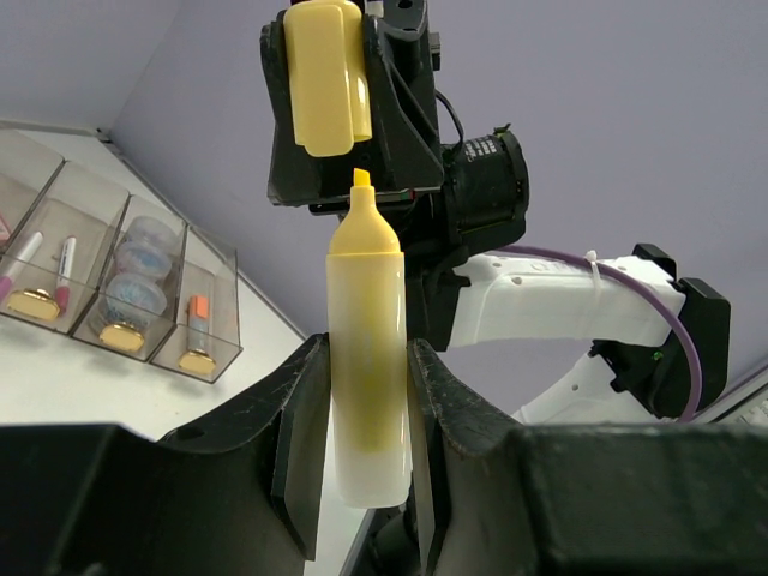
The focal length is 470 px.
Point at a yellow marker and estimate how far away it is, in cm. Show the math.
Position in the image: (366, 361)
Edge pixels: (362, 170), (372, 507)
Size in the image = sqrt((372 - 362)**2 + (507 - 170)**2) = 337 px
Actual size ~ 10.4 cm
Distance = focal length * actual size / size in the image = 470 * 10.4 / 337 = 14.5 cm
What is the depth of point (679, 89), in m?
0.603
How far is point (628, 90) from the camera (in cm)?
61.8
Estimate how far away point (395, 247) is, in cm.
13.9
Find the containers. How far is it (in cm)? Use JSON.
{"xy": [114, 282], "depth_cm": 48.9}
